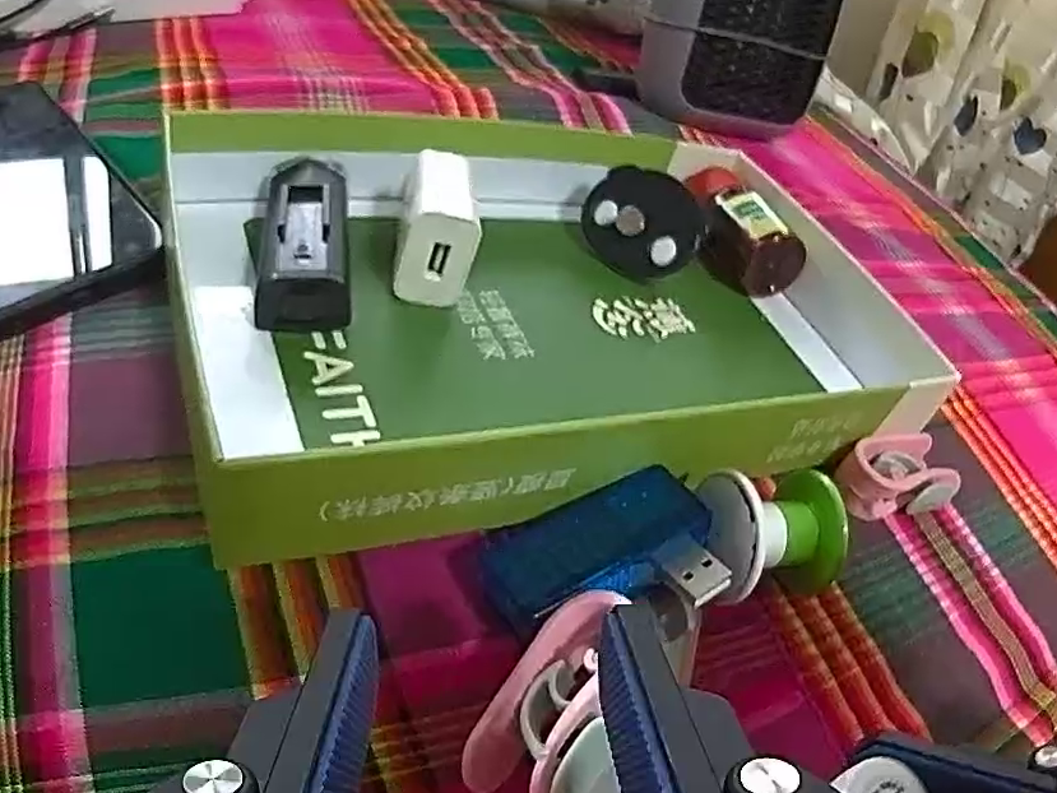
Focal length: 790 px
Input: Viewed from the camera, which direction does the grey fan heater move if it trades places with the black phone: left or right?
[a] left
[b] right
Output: a
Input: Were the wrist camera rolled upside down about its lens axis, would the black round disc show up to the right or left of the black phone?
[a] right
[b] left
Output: b
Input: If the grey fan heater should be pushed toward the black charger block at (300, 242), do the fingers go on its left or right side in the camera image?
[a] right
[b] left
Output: a
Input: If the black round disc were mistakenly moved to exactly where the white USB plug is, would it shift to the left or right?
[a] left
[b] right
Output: a
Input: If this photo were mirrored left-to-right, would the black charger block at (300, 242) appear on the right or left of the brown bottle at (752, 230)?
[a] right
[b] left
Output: a
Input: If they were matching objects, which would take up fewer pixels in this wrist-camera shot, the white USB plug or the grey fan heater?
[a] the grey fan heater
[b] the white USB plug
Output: a
